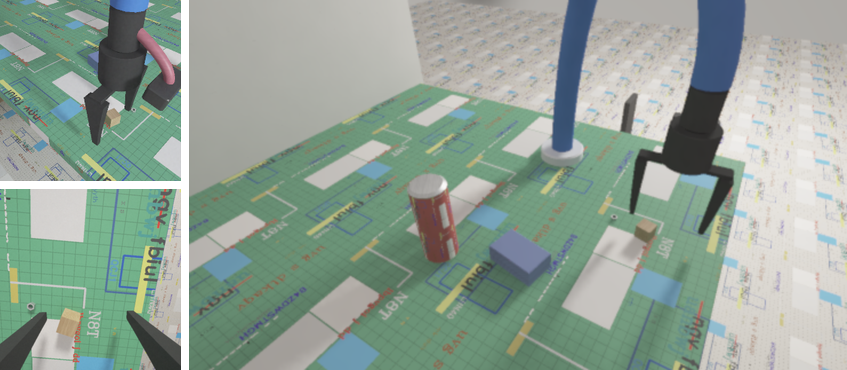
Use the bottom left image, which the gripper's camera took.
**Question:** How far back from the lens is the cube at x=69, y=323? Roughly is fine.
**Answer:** The cube at x=69, y=323 sits 0.14 metres from the camera.

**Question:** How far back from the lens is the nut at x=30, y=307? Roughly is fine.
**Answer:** The nut at x=30, y=307 sits 0.15 metres from the camera.

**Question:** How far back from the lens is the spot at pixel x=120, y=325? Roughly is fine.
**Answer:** The spot at pixel x=120, y=325 sits 0.16 metres from the camera.

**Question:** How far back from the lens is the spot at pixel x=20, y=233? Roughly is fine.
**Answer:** The spot at pixel x=20, y=233 sits 0.14 metres from the camera.

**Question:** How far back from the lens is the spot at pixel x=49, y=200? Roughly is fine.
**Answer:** The spot at pixel x=49, y=200 sits 0.13 metres from the camera.

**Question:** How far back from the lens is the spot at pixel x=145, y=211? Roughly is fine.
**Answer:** The spot at pixel x=145, y=211 sits 0.13 metres from the camera.

